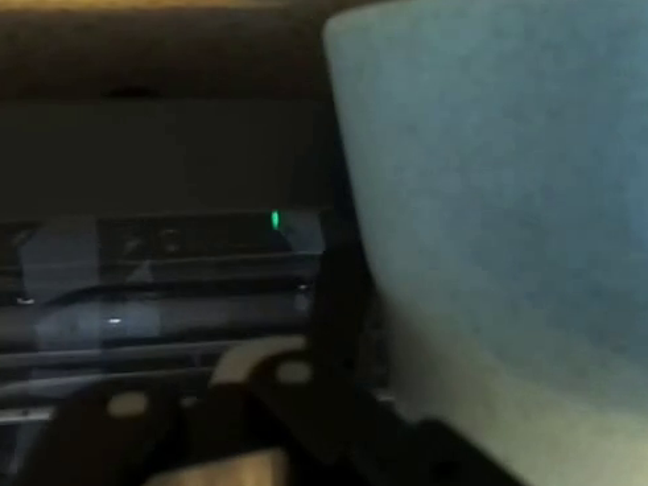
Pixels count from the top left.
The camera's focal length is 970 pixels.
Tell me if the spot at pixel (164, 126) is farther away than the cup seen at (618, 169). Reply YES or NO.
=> YES.
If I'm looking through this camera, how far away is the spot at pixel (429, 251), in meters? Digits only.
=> 0.126
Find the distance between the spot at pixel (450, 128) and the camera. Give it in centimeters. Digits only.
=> 11.7
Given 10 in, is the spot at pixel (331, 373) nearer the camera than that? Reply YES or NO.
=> YES.
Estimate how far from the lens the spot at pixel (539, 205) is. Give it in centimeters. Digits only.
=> 11.3
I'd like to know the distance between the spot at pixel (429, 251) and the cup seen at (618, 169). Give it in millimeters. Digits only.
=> 28
